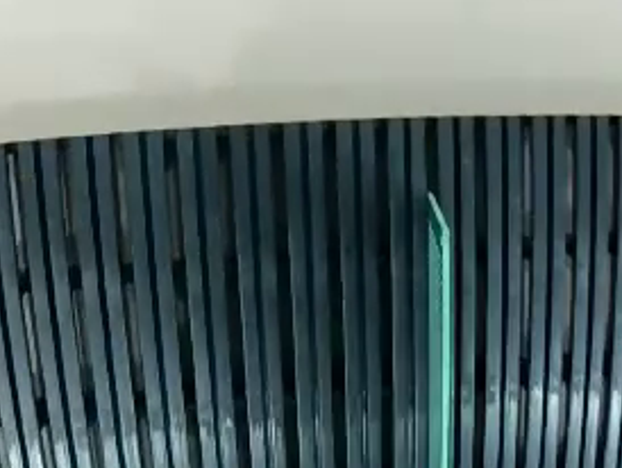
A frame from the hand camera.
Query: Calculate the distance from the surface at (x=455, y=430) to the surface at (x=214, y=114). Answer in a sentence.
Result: The direct distance between the surface at (x=455, y=430) and the surface at (x=214, y=114) works out to 130 mm.
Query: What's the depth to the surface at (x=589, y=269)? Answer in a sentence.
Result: In camera coordinates, the surface at (x=589, y=269) has a depth of 265 mm.
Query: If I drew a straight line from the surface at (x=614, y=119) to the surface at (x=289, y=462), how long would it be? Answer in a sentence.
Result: The direct distance between the surface at (x=614, y=119) and the surface at (x=289, y=462) works out to 156 mm.
